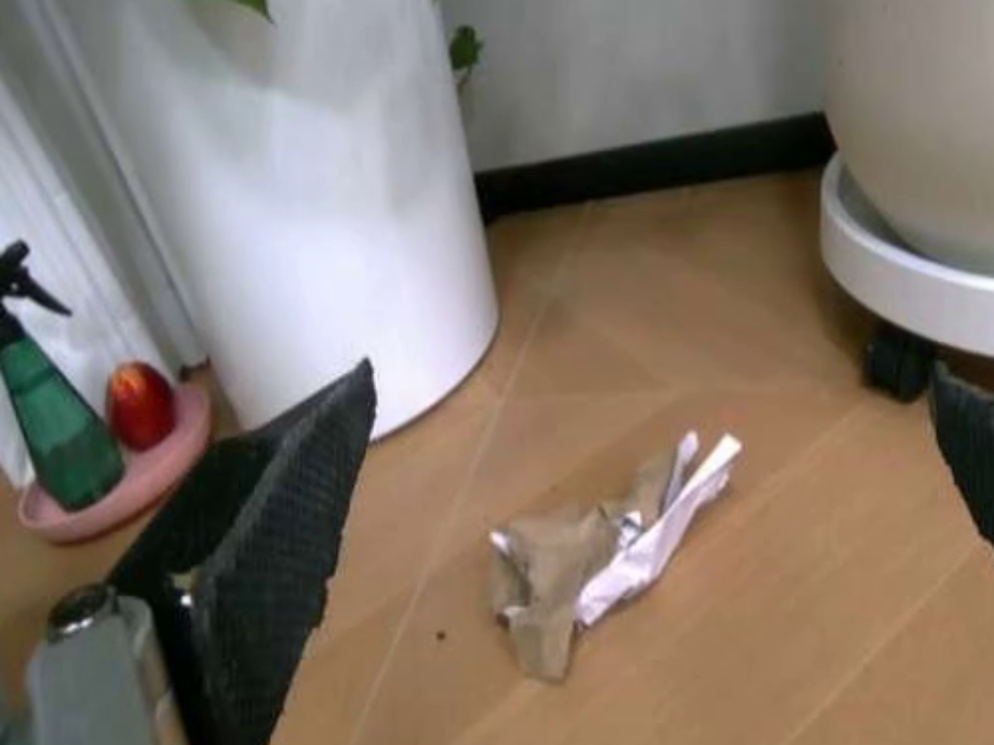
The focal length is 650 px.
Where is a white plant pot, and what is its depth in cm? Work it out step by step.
Pixel: (291, 149)
Opposite edges: (140, 202), (461, 135)
Apparent span = √((461 - 140)² + (202 - 135)²) = 328 px
True span ≈ 32.8 cm
Depth = focal length · true span / apparent span = 650 · 32.8 / 328 = 65.0 cm
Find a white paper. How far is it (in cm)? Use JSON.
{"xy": [639, 563], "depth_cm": 47.6}
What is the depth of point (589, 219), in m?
1.041
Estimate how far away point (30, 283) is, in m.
0.702
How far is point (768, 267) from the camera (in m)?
0.801
